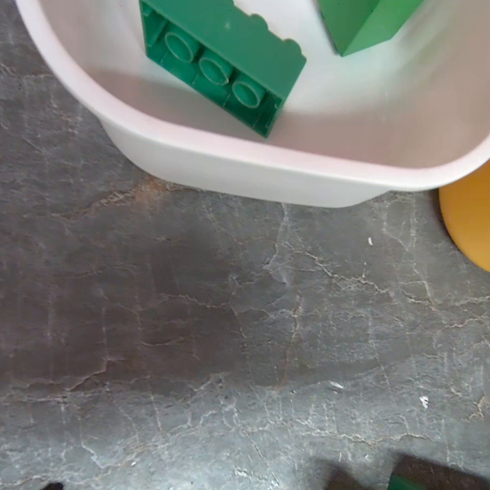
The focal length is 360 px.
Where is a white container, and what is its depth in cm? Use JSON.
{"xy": [398, 116], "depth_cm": 17.3}
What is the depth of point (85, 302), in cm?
15.4
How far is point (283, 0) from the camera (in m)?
0.18
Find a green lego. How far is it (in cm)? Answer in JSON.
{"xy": [217, 47], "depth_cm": 13.5}
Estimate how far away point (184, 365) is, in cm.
16.1
